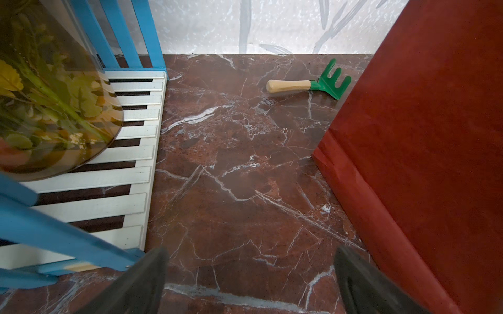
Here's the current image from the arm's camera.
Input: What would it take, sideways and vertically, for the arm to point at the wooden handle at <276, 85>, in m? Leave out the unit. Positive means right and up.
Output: [0.048, 0.051]
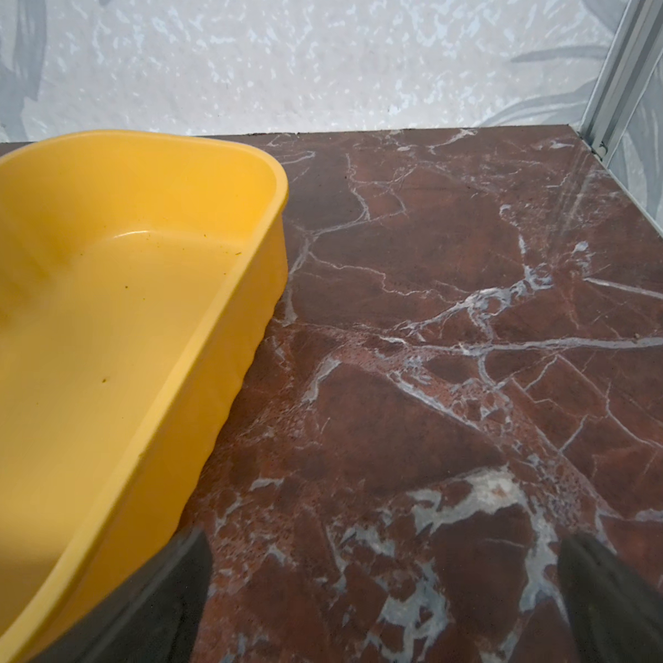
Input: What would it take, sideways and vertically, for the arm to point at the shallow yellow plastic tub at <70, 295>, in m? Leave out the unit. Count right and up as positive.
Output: [-0.188, 0.007]
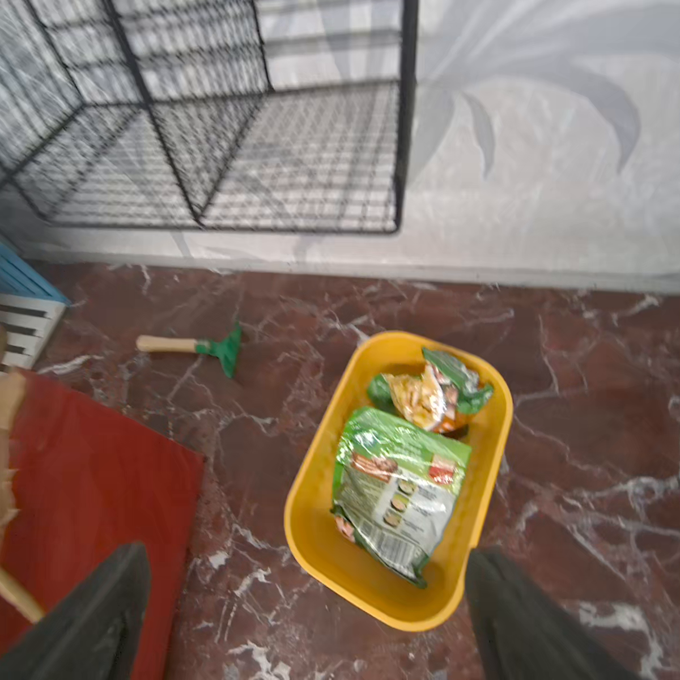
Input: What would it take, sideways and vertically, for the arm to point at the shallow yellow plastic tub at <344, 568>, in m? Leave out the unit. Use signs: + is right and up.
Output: [0.036, -0.251]
